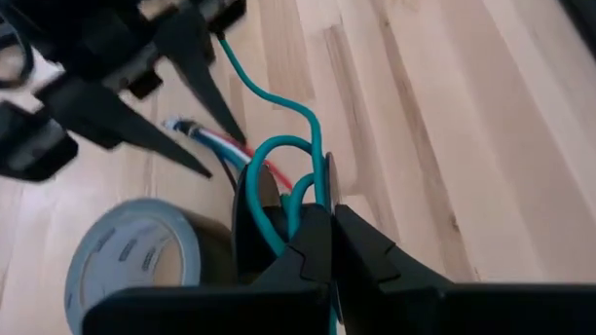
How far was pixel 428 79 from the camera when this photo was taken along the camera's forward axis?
0.935ft

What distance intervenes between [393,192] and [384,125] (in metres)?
0.062

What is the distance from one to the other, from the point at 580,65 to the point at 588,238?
0.464 feet

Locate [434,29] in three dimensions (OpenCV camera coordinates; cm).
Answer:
(13.2, -13.3, 30.0)

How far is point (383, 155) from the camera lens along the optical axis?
0.273 m

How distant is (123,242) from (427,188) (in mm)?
246

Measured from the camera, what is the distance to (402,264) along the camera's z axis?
6.5 centimetres

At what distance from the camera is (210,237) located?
23.6cm

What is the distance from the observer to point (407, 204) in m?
0.255

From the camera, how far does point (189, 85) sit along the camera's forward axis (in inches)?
7.21

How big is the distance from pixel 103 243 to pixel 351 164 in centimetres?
20.5

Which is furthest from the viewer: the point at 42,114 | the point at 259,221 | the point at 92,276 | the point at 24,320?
the point at 24,320

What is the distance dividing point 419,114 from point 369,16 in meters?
0.124

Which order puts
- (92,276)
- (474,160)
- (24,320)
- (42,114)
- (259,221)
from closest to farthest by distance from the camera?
(259,221), (42,114), (92,276), (474,160), (24,320)

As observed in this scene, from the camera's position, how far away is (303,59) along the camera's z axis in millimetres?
326

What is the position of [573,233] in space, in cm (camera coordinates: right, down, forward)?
(19.5, 4.6, 22.0)

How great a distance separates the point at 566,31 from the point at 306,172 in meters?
0.255

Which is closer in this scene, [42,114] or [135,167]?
[42,114]

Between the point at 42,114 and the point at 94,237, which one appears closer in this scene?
the point at 42,114

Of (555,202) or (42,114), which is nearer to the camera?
(42,114)

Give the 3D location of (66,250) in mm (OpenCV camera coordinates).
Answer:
(-237, 85, 320)

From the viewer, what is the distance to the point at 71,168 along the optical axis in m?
0.354

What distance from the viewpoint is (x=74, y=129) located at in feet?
0.553
